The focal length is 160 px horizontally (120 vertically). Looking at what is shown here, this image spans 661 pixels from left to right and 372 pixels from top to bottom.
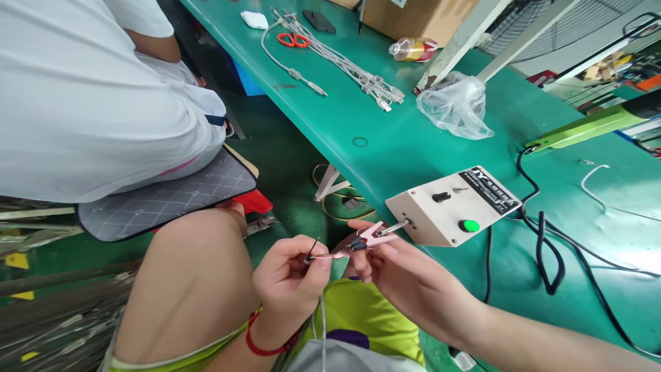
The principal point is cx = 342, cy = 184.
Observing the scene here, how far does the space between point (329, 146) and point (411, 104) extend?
313 mm

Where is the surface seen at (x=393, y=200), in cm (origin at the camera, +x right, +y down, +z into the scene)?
(7.0, 2.9, 22.2)

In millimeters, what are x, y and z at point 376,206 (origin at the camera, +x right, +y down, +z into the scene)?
(50, 43, 241)

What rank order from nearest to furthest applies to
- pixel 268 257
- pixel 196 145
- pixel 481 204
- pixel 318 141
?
pixel 268 257 < pixel 481 204 < pixel 318 141 < pixel 196 145

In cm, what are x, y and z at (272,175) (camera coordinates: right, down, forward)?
(-49.2, -8.9, 112.3)

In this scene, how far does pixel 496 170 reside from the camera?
37.2 cm

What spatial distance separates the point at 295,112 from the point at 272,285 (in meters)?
0.345

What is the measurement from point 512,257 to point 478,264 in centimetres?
7.6

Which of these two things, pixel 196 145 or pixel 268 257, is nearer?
pixel 268 257

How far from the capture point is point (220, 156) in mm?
508

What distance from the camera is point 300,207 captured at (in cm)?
100.3

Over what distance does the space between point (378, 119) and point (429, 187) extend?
247mm

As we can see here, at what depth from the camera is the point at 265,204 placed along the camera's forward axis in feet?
3.010

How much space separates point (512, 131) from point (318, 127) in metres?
0.608

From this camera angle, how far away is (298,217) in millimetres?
973

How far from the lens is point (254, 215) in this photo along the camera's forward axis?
0.848 meters

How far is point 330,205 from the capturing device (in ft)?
3.630

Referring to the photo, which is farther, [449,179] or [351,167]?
[351,167]

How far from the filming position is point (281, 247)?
154mm

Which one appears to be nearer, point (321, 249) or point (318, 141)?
point (321, 249)

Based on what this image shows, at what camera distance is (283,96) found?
1.048ft

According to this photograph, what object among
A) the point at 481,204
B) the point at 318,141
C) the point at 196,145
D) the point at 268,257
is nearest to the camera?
the point at 268,257

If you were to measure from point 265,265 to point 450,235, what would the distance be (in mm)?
192
